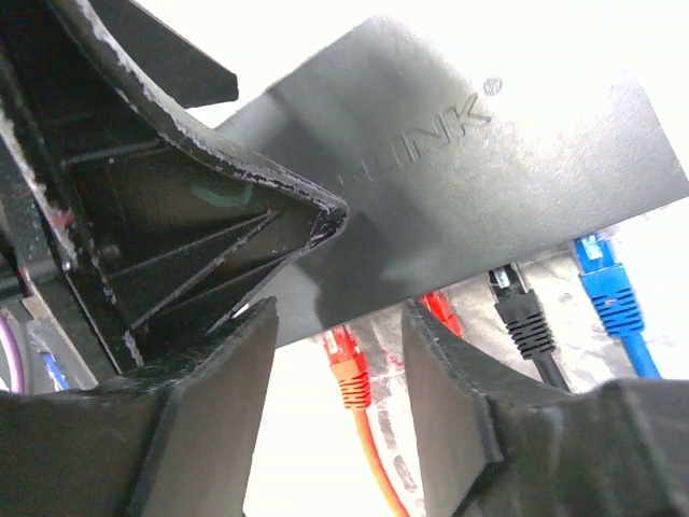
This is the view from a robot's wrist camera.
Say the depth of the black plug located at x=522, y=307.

5.7 in.

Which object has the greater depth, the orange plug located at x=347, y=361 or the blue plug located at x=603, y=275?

The orange plug.

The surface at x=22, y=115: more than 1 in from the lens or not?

Yep.

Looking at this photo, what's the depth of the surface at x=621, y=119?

4.8 in.

